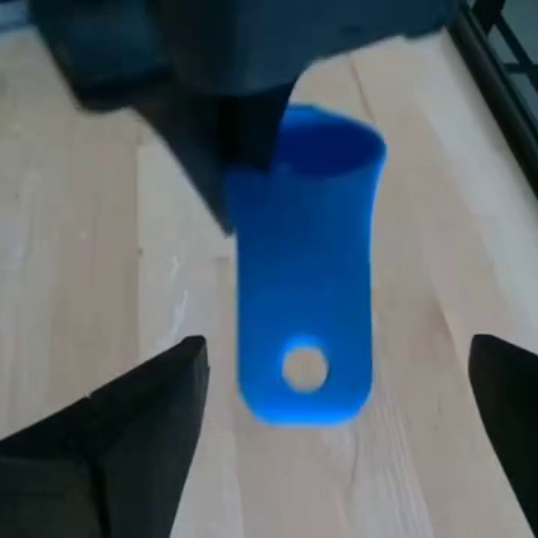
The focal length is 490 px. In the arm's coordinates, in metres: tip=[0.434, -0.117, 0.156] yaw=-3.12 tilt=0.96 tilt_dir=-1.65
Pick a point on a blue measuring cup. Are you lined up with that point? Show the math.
Blue measuring cup: at (304, 254)
Spot straight below the gripper: (332, 361)
Error right in the picture ≈ -0.005 m
Error up in the picture ≈ 0.032 m
Picture right, in the arm's axes = (cos(yaw), sin(yaw)) = (cos(-3.12), sin(-3.12)) = (-1.000, -0.022)
Picture up, in the arm's axes = (-sin(yaw), cos(yaw)) = (0.022, -1.000)
Move = error right × picture right + error up × picture up = -0.005 × (-1.000, -0.022) + 0.032 × (0.022, -1.000) = (0.006, -0.032) m
Goal = tip + move = (0.434, -0.117) + (0.006, -0.032) = (0.440, -0.149) m
Distance to move = √(0.006² + (-0.032)²) = 0.033 m
Lined up (within 0.02 m)? 0.033 ≥ 0.02, so no
